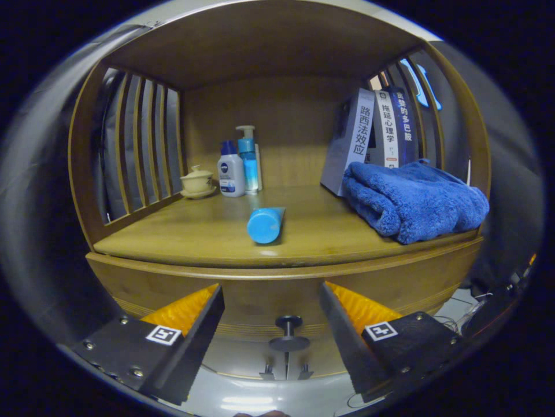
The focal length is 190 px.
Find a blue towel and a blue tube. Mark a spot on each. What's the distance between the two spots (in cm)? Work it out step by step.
Blue towel: pixel (415, 203), depth ~ 12.9 cm
Blue tube: pixel (264, 223), depth ~ 16.8 cm
Difference in the image plane ~ 13.2 cm
Depth difference = 16.8 - 12.9 = 3.9 cm
Straight-line distance = sqrt(difference in the image plane**2 + depth difference**2) = sqrt(13.2**2 + 3.9**2) = 13.8 cm
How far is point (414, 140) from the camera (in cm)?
24.6
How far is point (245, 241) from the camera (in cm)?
18.4
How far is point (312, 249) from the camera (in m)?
0.16
